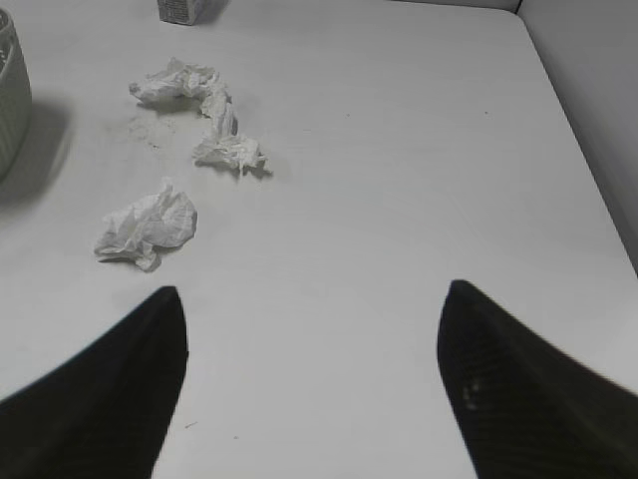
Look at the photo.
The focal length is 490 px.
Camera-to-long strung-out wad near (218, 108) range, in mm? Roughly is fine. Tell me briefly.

Looks like 451 mm.

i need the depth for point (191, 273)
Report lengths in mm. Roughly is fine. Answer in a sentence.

It's roughly 356 mm from the lens.

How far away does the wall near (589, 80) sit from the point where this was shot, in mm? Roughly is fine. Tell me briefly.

Roughly 520 mm from the viewpoint.

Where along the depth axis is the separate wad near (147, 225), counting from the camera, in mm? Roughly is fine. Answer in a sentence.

It's 350 mm away.

